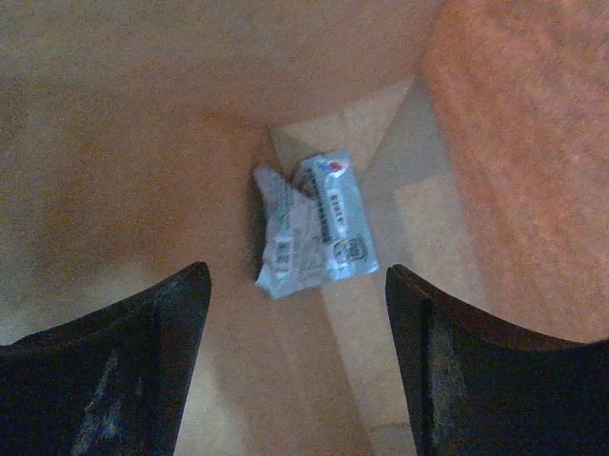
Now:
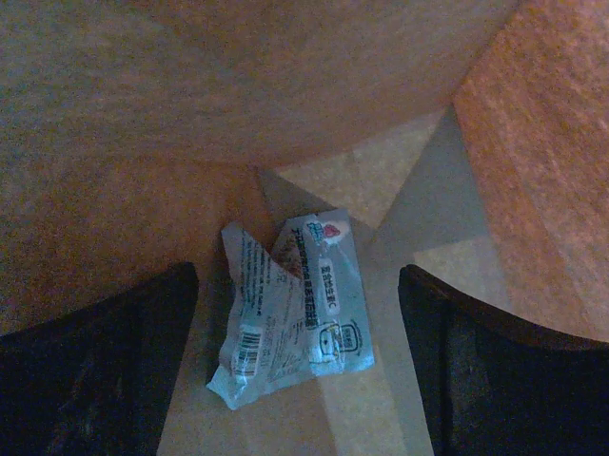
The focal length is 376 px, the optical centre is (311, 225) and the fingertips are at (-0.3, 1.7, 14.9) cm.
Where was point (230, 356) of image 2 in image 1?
[271, 258]
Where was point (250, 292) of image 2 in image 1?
[280, 212]
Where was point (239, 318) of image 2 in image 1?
[274, 232]
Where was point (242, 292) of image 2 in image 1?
[273, 212]
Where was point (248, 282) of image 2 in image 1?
[277, 205]
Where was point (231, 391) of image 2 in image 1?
[274, 284]
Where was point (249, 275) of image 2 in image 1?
[277, 201]
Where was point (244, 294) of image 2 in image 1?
[275, 214]
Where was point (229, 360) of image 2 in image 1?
[270, 261]
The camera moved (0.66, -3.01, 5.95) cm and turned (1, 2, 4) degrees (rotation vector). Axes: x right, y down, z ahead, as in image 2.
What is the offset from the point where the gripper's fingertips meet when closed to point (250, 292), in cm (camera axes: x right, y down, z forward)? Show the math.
Same point in image 1: (280, 212)
Lens distortion: small
Corrected for the turn = (280, 212) rotated by (-1, -2, -4) degrees = (266, 221)
Parallax in y = 221 - 292 = -71 px
Pixels from centre = 221 - 225 = -4 px
Depth = (focal length × move down - pixels from centre × move ahead) / parallax = (376 × (-3.01) - (-4) × 5.95) / (-71) = (-1131.76 - (-23.8)) / (-71) = -1107.96 / (-71) = 15.6 cm
Right of the camera = (x - centre x) × depth / focal length = (250 - 311) × 15.6 / 376 = -2.5 cm
Down from the camera = (y - centre y) × depth / focal length = (292 - 225) × 15.6 / 376 = 2.8 cm
Offset = (right, down, depth) - fingertips = (-2.5, 2.8, 15.6) - (-0.3, 1.7, 14.9) = (-2.2, 1.1, 0.7) cm
Between the fingers? maybe
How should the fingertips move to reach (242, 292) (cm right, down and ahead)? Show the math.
Same point in image 1: (273, 212)
Lens distortion: small
Corrected for the turn = (273, 212) rotated by (-1, -2, -4) degrees = (259, 222)
Parallax in y = 222 - 292 = -70 px
Pixels from centre = 222 - 225 = -3 px
Depth = (focal length × move down - pixels from centre × move ahead) / parallax = (376 × (-3.01) - (-3) × 5.95) / (-70) = (-1131.76 - (-17.85)) / (-70) = -1113.91 / (-70) = 15.9 cm
Right of the camera = (x - centre x) × depth / focal length = (242 - 311) × 15.9 / 376 = -2.9 cm
Down from the camera = (y - centre y) × depth / focal length = (292 - 225) × 15.9 / 376 = 2.8 cm
Offset = (right, down, depth) - fingertips = (-2.9, 2.8, 15.9) - (-0.3, 1.7, 14.9) = (-2.6, 1.1, 1.0) cm
Between the fingers? maybe
